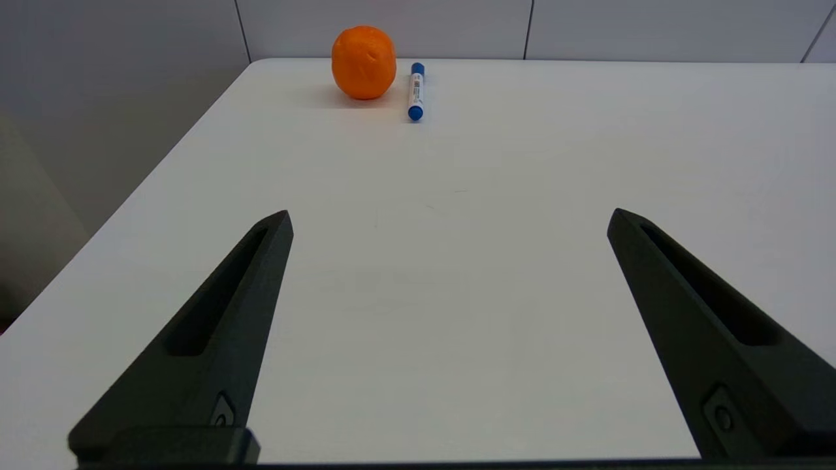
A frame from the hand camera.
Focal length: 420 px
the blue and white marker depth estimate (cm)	44.6
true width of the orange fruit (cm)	6.9
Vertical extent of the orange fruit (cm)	7.0
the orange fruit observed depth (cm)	45.5
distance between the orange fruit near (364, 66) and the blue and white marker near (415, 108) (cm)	7.4
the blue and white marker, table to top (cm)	1.7
